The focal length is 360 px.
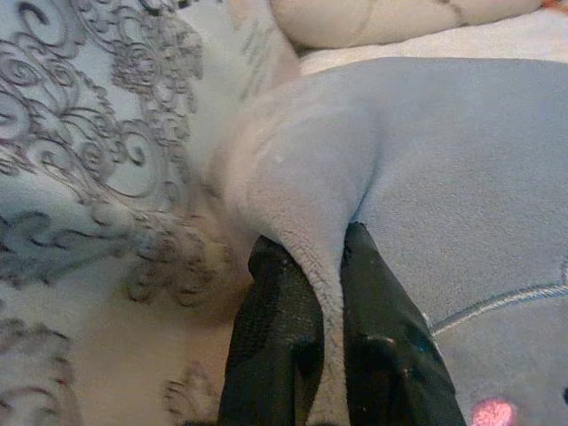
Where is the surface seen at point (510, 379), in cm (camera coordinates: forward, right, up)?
(8.4, 5.2, -3.8)

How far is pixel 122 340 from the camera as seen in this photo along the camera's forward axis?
165 millimetres

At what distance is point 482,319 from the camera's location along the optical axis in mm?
88

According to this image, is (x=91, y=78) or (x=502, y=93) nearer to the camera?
(x=502, y=93)

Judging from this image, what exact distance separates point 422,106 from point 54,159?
0.497 ft

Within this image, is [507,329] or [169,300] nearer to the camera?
[507,329]

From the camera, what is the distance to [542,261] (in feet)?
0.31

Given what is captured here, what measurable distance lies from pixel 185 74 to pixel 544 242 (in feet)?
0.96

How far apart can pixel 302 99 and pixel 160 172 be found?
0.13 metres

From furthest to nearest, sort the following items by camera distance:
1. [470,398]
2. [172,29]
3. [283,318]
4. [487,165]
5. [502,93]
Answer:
[172,29] → [502,93] → [487,165] → [470,398] → [283,318]

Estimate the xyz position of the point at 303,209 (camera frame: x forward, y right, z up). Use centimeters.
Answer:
(7.3, 0.3, 0.1)

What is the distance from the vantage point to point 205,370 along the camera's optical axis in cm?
21.6

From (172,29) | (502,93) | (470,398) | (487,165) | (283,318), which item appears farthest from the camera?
(172,29)

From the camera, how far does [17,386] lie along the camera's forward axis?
12.2 cm

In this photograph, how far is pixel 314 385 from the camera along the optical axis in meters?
0.06

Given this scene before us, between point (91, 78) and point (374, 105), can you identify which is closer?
point (374, 105)

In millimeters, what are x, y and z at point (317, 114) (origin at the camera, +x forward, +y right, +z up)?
(111, 9, 31)

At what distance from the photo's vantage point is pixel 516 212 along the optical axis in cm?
10.3

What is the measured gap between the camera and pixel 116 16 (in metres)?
0.23

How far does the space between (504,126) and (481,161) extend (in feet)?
0.07

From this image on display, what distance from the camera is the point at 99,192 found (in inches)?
6.83

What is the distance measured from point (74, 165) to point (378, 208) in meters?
0.14
